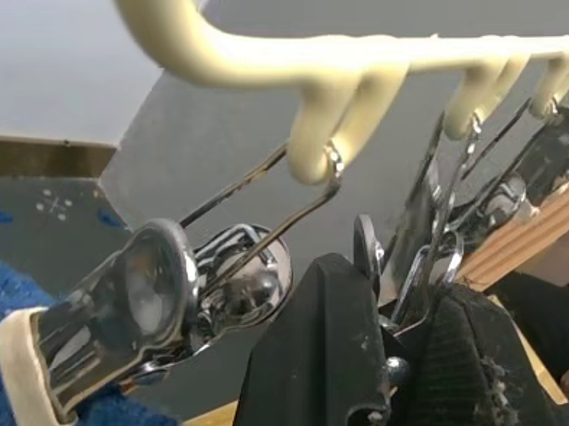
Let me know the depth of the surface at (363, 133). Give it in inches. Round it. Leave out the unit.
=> 3
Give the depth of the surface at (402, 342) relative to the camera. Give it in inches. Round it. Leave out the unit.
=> 3
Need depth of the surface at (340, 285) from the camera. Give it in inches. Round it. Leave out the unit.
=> 3
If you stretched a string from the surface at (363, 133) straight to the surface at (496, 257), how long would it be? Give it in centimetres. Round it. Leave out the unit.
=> 56
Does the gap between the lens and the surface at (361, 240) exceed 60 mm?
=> yep
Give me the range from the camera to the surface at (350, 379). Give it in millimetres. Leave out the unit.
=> 65
